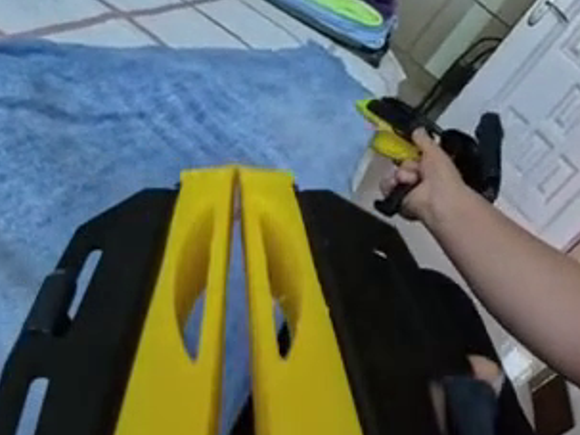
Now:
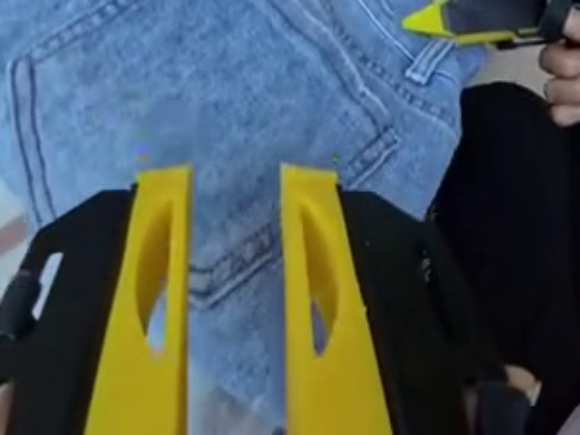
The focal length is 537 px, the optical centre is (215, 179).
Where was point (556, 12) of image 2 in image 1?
moved
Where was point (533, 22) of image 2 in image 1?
moved
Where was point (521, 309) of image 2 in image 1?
out of view
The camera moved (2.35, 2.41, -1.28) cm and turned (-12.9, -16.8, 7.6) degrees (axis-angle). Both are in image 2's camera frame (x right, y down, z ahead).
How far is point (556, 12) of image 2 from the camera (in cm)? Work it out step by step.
Same point in image 1: it moved, so can't triangulate
Depth by eye ~ 28.5 cm
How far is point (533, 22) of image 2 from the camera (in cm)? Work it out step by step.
Same point in image 1: it moved, so can't triangulate
Depth by eye ~ 29.9 cm
